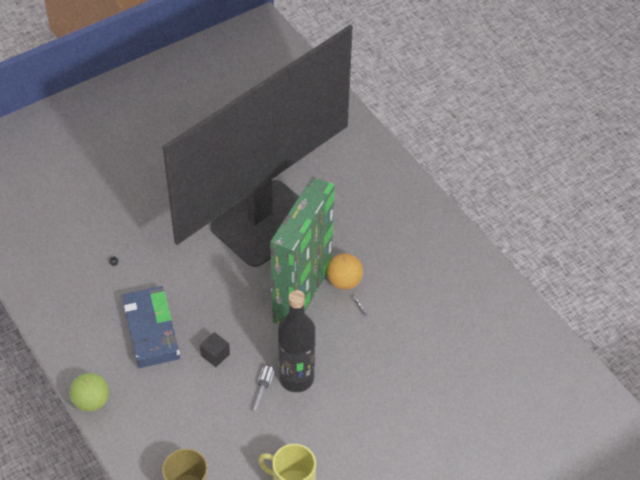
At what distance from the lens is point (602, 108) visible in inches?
163.39

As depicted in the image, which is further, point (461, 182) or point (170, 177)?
point (461, 182)

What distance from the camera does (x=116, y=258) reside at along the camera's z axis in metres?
2.868

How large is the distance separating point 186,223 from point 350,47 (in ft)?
1.703

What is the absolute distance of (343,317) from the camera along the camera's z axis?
2.793 meters

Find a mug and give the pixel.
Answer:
[291, 463]

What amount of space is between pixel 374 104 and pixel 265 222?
4.291 ft

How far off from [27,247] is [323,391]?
774 millimetres

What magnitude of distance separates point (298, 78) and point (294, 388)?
0.653 metres

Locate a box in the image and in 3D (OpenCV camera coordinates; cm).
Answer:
(150, 327), at (-36.6, 18.9, 272.7)

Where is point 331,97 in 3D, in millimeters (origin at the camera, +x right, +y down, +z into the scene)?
(26, -316, 2803)

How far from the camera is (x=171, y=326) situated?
107.44 inches

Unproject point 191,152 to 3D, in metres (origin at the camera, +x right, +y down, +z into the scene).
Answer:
(-0.259, -0.176, 2.543)

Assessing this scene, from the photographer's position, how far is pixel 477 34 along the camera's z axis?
4.352 meters

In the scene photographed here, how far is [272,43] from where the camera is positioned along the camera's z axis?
3.312 m

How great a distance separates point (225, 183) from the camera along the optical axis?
2706mm

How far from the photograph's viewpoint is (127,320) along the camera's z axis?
9.028 ft

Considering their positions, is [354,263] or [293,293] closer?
[293,293]

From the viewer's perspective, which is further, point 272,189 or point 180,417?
point 272,189
